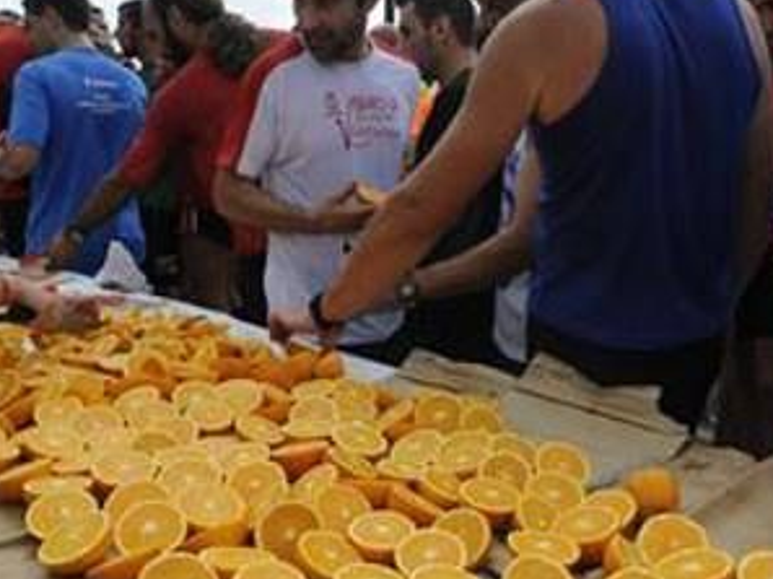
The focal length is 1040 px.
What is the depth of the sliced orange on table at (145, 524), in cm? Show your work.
Edge pixels: (111, 529), (187, 529)
Real size: about 9.6 cm
Apparent size = 187 - 111 = 76 px
Depth = focal length * real size / apparent size = 1040 * 9.6 / 76 = 131.4 cm
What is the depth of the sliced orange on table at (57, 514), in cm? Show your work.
Edge pixels: (27, 532), (94, 497)
Real size: about 10.1 cm
Apparent size = sqrt((94 - 27)^2 + (532 - 497)^2) = 76 px
Depth = focal length * real size / apparent size = 1040 * 10.1 / 76 = 138.2 cm
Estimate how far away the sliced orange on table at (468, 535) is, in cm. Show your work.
Edge pixels: (445, 511), (486, 560)
Real size: about 8.4 cm
Apparent size = sqrt((486 - 445)^2 + (560 - 511)^2) = 64 px
Depth = focal length * real size / apparent size = 1040 * 8.4 / 64 = 136.5 cm
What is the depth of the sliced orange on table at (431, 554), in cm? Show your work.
Edge pixels: (394, 556), (466, 547)
Real size: about 9.3 cm
Apparent size = sqrt((466 - 394)^2 + (556 - 547)^2) = 73 px
Depth = focal length * real size / apparent size = 1040 * 9.3 / 73 = 132.5 cm
